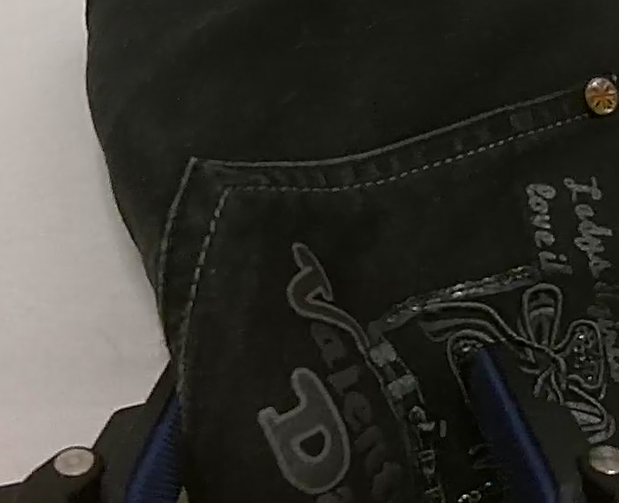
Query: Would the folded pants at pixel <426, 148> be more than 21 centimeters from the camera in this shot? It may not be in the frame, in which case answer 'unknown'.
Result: No
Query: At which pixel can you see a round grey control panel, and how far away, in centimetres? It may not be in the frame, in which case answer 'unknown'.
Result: unknown
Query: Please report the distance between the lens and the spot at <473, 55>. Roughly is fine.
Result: Approximately 14 centimeters
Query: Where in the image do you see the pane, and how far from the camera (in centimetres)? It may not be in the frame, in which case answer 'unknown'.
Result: unknown
